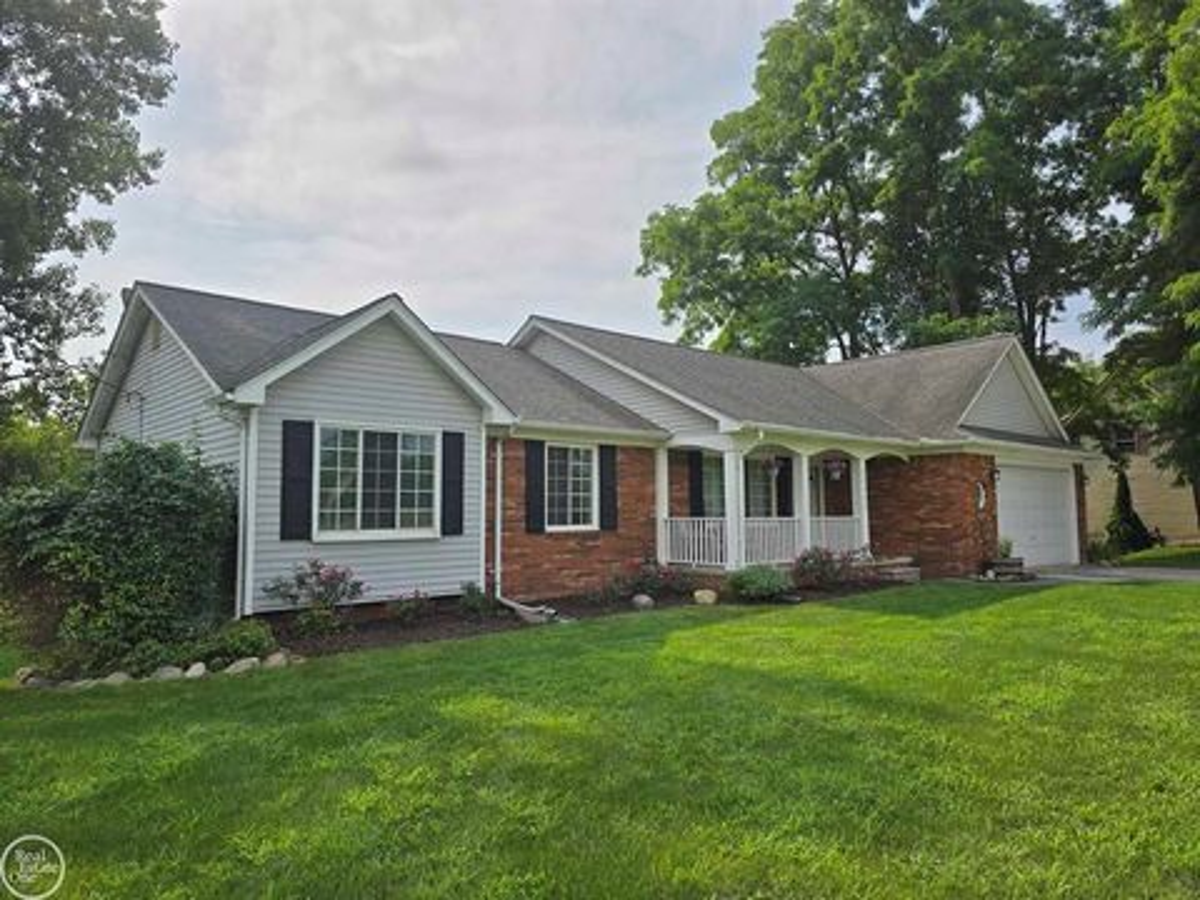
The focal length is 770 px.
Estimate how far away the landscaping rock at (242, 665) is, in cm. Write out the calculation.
Edge pixels: (224, 672), (260, 660)
Real size ≈ 37.1 cm
Size in pixels = √((260 - 224)² + (672 - 660)²) = 38 px
Distance = focal length · real size / size in pixels = 770 · 37.1 / 38 = 751.8 cm
